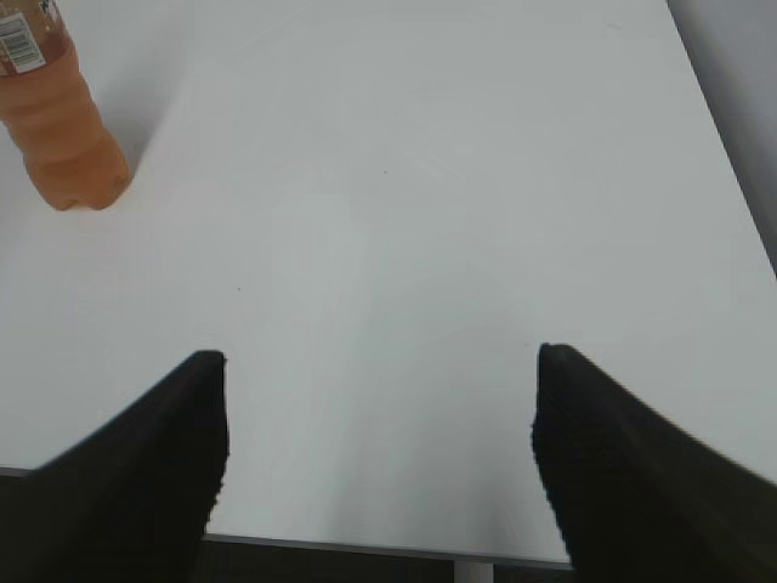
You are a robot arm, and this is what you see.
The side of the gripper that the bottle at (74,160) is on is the left.
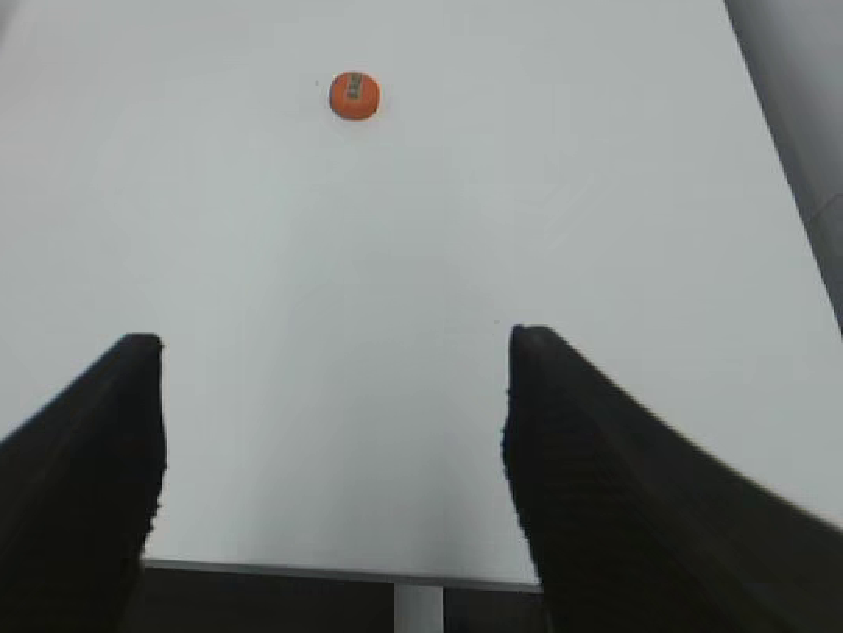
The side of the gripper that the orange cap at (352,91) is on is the right.
